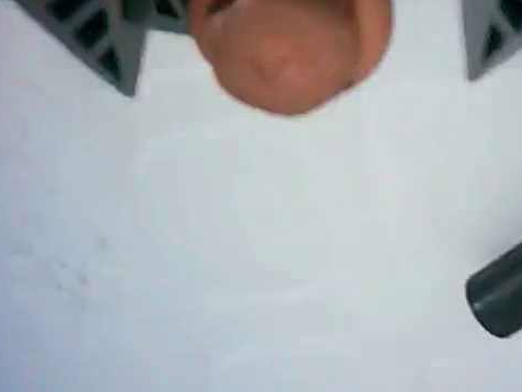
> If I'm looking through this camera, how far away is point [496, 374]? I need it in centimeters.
24.4 centimeters
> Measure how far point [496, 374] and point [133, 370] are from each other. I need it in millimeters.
173 millimeters
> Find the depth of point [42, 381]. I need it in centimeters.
22.0 centimeters
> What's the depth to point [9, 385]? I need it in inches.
8.6 inches
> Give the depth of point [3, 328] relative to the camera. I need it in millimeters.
228 millimeters
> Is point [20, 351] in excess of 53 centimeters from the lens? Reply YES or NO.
NO
